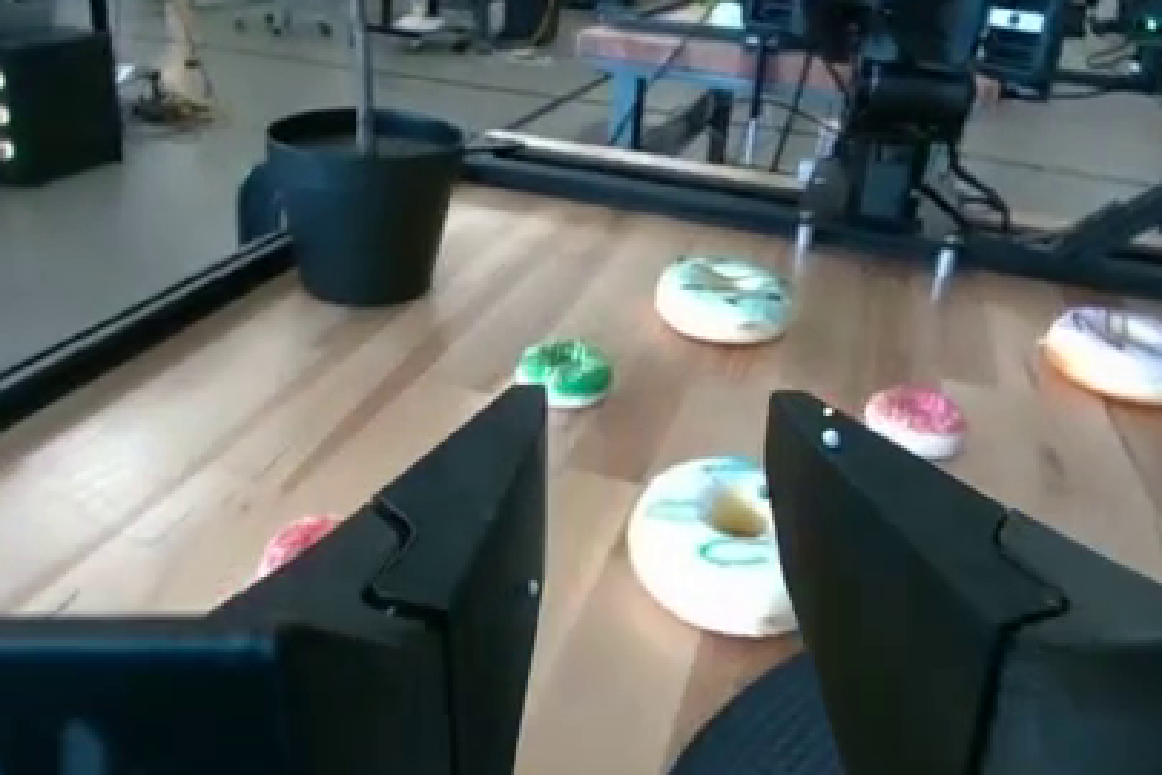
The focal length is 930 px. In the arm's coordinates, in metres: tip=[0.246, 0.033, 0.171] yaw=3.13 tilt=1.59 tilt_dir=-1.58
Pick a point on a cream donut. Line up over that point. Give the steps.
Cream donut: at (704, 535)
Spot straight below the gripper: below the image
Offset right in the image ≈ 0.043 m
Offset up in the image ≈ 0.198 m
Image right, in the arm's axes = (cos(yaw), sin(yaw)) = (cos(3.13), sin(3.13)) = (-1.000, 0.012)
Image up, in the arm's axes = (-sin(yaw), cos(yaw)) = (-0.012, -1.000)
Move = offset right × image right + offset up × image up = 0.043 × (-1.000, 0.012) + 0.198 × (-0.012, -1.000) = (-0.045, -0.197) m
Goal = tip + move = (0.246, 0.033) + (-0.045, -0.197) = (0.201, -0.164) m
Distance to move = √((-0.045)² + (-0.197)²) = 0.202 m
Lined up before the move (within 0.02 m)? 0.202 ≥ 0.02, so no
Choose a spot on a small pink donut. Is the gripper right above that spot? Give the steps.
Small pink donut: at (913, 414)
Spot straight below the gripper: below the image
Offset right in the image ≈ 0.164 m
Offset up in the image ≈ 0.326 m
Image right, in the arm's axes = (cos(yaw), sin(yaw)) = (cos(3.13), sin(3.13)) = (-1.000, 0.012)
Image up, in the arm's axes = (-sin(yaw), cos(yaw)) = (-0.012, -1.000)
Move = offset right × image right + offset up × image up = 0.164 × (-1.000, 0.012) + 0.326 × (-0.012, -1.000) = (-0.168, -0.324) m
Goal = tip + move = (0.246, 0.033) + (-0.168, -0.324) = (0.078, -0.291) m
Distance to move = √((-0.168)² + (-0.324)²) = 0.365 m
Lined up (within 0.02 m)? 0.365 ≥ 0.02, so no
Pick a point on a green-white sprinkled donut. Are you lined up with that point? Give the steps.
Green-white sprinkled donut: at (558, 363)
Spot straight below the gripper: below the image
Offset right in the image ≈ -0.018 m
Offset up in the image ≈ 0.354 m
Image right, in the arm's axes = (cos(yaw), sin(yaw)) = (cos(3.13), sin(3.13)) = (-1.000, 0.012)
Image up, in the arm's axes = (-sin(yaw), cos(yaw)) = (-0.012, -1.000)
Move = offset right × image right + offset up × image up = -0.018 × (-1.000, 0.012) + 0.354 × (-0.012, -1.000) = (0.014, -0.354) m
Goal = tip + move = (0.246, 0.033) + (0.014, -0.354) = (0.260, -0.321) m
Distance to move = √(0.014² + (-0.354)²) = 0.354 m
Lined up (within 0.02 m)? 0.354 ≥ 0.02, so no
